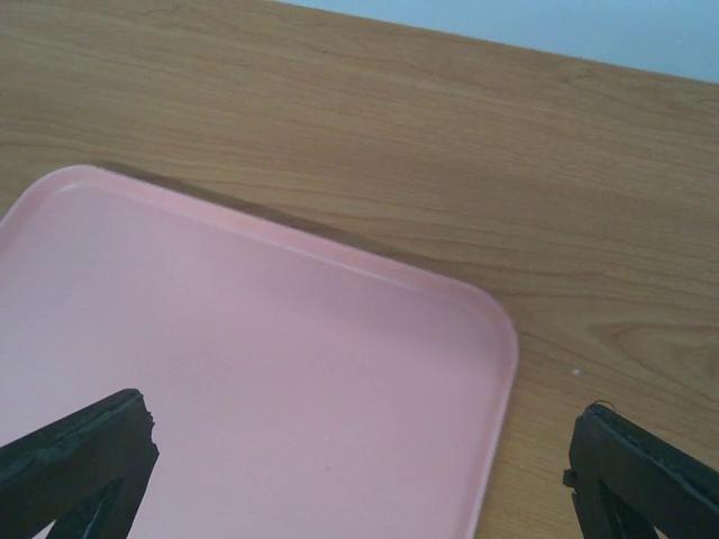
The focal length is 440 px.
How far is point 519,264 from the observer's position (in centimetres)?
24.6

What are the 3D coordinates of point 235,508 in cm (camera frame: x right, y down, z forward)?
(-5.8, 11.2, 20.4)

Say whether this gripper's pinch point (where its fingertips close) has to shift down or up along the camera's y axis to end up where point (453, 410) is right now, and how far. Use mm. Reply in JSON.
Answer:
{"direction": "down", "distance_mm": 36}

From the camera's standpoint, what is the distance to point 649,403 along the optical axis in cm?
21.2

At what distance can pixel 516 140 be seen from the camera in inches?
11.03

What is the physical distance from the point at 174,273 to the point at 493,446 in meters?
0.195

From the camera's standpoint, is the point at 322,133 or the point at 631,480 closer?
the point at 631,480

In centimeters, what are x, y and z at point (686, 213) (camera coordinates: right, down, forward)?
(18.9, -3.2, 25.1)

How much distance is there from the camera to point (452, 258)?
25.0 cm

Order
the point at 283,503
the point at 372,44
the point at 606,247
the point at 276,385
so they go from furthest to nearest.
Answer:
the point at 372,44, the point at 606,247, the point at 276,385, the point at 283,503

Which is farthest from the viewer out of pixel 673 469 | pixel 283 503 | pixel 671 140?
pixel 671 140

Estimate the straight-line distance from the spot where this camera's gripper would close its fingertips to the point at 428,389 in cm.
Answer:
13.2

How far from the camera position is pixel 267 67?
0.321 metres

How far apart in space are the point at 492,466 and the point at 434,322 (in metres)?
0.074

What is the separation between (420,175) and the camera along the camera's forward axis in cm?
27.4

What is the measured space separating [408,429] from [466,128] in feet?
0.626

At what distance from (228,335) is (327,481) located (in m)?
0.091

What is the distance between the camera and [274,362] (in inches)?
9.10

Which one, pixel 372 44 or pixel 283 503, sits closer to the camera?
pixel 283 503

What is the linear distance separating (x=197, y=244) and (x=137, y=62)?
17.5 cm

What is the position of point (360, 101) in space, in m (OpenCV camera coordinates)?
(0.000, -0.115, 0.302)

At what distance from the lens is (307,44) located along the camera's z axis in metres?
0.328

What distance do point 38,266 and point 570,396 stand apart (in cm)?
30.8

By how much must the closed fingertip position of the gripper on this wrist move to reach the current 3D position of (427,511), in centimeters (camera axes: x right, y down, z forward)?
(3.0, 7.6, 10.3)

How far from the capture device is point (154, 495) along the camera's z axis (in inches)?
8.22

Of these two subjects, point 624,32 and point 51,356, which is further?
point 624,32

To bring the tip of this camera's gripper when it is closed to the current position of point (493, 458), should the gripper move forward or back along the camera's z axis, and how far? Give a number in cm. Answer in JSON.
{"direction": "forward", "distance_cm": 10.7}
